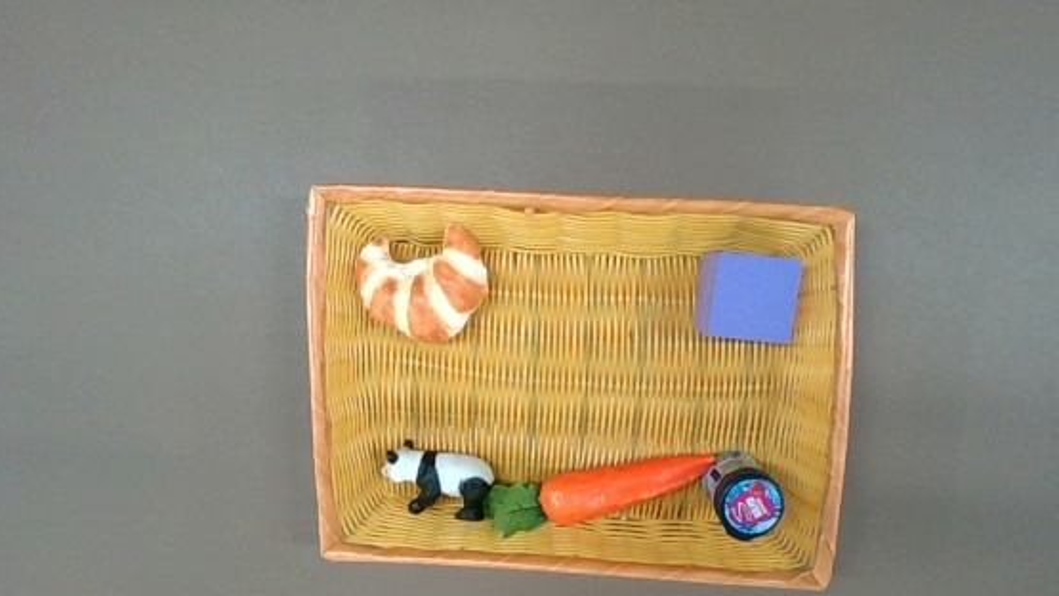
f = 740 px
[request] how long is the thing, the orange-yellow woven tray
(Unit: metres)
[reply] 0.397
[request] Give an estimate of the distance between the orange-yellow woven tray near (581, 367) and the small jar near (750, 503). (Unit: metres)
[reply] 0.172
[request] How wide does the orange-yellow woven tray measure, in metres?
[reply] 0.278
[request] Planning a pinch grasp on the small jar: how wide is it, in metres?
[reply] 0.046
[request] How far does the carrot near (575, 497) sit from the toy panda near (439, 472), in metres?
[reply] 0.110
